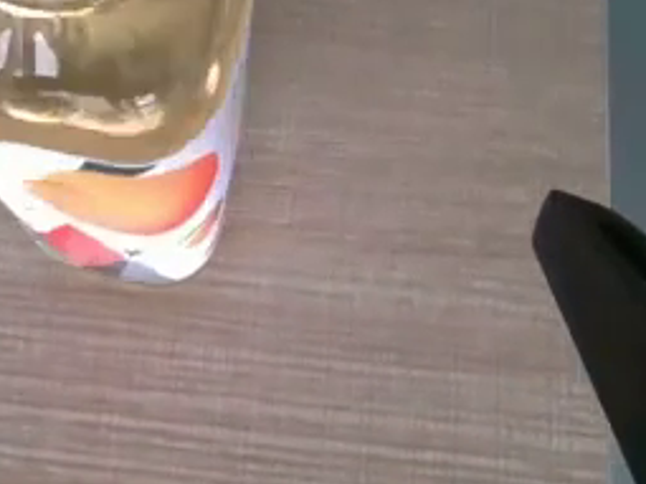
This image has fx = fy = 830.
From where the picture was taken, the point at (411, 181) is about 27.6 cm away.
From where the picture was taken, the point at (386, 480) is about 25.0 cm away.
From where the picture was taken, the point at (115, 356) is about 24.5 cm away.
From where the picture was taken, the point at (330, 29) is about 28.7 cm away.
From where the picture was taken, the point at (254, 449) is about 24.5 cm away.
From where the picture was taken, the point at (457, 340) is about 26.5 cm away.
